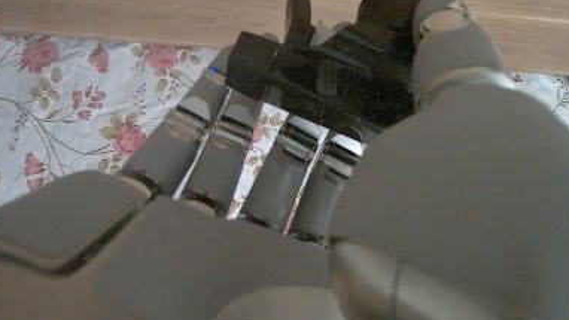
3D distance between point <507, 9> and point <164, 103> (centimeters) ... 58.8
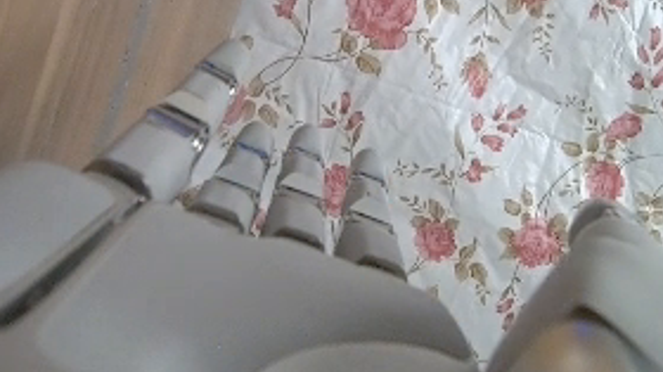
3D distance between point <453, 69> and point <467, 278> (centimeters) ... 22.3
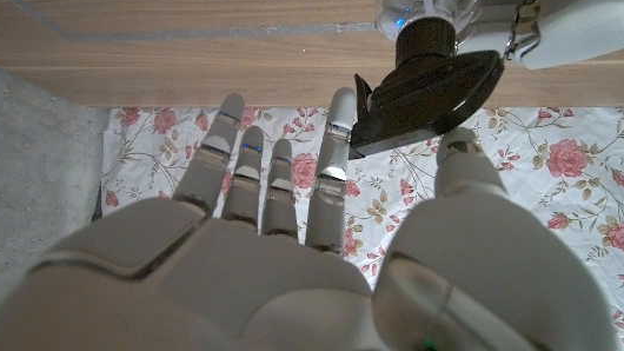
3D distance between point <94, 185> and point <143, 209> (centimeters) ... 81.6
